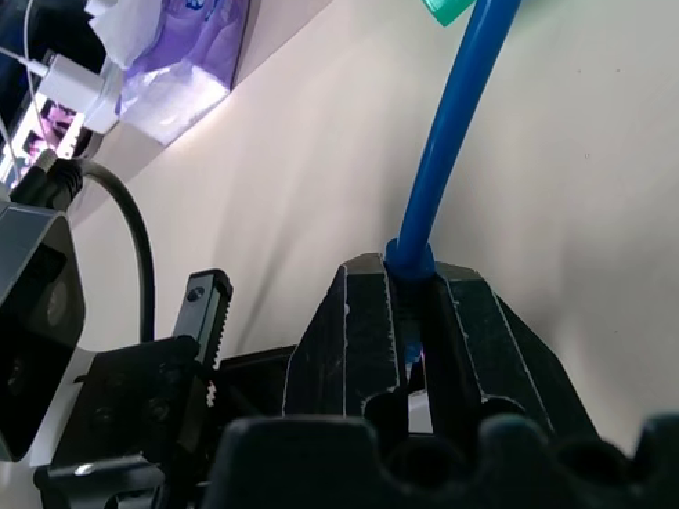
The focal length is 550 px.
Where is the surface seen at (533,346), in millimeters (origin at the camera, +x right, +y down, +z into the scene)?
(29, 14, 79)

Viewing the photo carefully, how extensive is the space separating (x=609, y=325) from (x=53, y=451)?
13.3 cm

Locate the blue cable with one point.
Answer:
[461, 112]

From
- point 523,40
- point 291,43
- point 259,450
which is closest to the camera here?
point 259,450

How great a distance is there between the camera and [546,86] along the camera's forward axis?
167 millimetres

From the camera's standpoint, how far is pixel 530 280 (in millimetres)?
146

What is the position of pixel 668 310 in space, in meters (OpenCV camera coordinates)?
(0.072, 0.012, 0.116)

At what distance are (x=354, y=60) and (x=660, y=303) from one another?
190 mm

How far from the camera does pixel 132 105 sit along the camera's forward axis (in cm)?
39.5

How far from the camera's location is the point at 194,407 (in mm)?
139

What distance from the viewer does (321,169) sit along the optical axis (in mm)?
247

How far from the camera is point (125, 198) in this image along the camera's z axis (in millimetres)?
192

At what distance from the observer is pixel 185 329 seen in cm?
16.1

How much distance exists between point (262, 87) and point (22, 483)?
0.868 ft

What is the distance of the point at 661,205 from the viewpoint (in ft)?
0.41

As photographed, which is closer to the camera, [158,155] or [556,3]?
[556,3]

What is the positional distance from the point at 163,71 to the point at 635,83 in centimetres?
31.1
